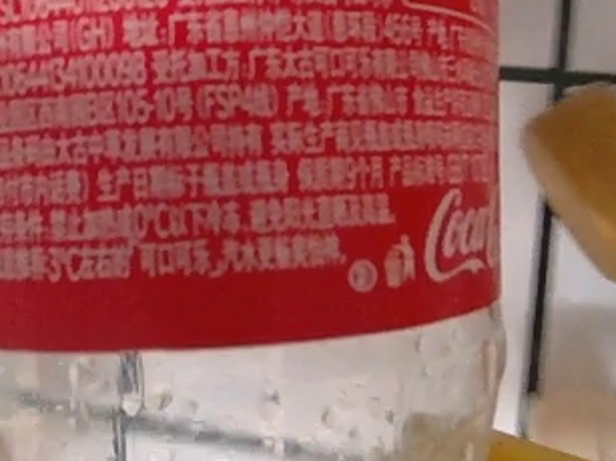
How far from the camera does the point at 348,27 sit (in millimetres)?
56

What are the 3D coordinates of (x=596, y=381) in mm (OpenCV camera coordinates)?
(67, 35, 202)

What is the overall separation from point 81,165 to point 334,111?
0.018 m

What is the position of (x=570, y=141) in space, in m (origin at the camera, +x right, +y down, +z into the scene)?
(0.053, -0.019, 0.170)

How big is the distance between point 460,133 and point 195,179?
23 mm

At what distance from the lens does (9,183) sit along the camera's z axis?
57 mm

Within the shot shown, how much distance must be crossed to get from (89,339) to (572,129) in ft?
0.447

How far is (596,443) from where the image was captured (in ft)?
0.569

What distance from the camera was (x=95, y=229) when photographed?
5.5 cm

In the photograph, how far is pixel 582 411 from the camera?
17.9 cm

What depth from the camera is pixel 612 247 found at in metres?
0.171

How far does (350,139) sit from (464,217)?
0.014m

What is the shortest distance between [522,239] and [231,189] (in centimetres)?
16.0

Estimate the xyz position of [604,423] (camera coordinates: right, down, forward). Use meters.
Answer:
(0.060, 0.039, 0.176)

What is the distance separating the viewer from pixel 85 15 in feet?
0.173

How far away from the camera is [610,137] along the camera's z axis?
0.536 feet

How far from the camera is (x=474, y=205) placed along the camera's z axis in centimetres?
6.7
